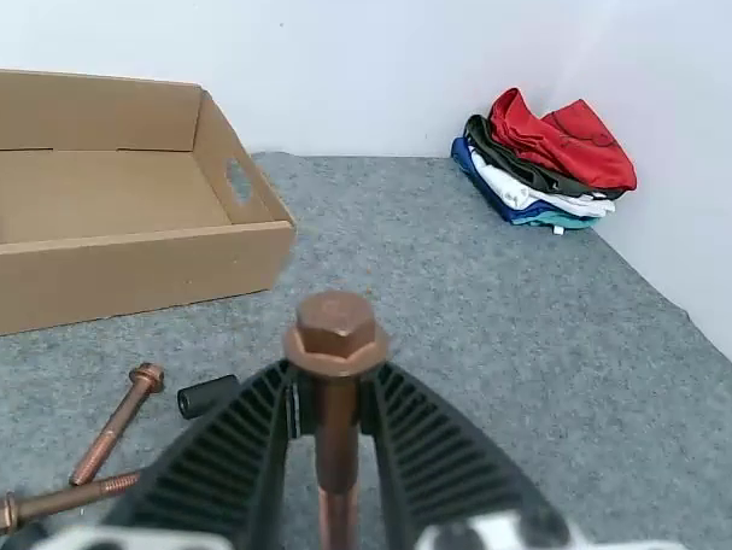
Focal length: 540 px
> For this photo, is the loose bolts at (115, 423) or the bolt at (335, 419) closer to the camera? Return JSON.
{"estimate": "bolt"}
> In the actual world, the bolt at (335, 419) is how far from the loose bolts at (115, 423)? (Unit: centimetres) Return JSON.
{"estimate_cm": 22.3}
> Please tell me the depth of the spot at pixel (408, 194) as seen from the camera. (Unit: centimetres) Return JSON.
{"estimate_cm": 60.9}
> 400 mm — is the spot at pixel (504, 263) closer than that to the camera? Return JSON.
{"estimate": false}
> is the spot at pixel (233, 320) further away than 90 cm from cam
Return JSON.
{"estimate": false}
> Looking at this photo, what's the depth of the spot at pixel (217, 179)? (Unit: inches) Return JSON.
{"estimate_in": 18.7}
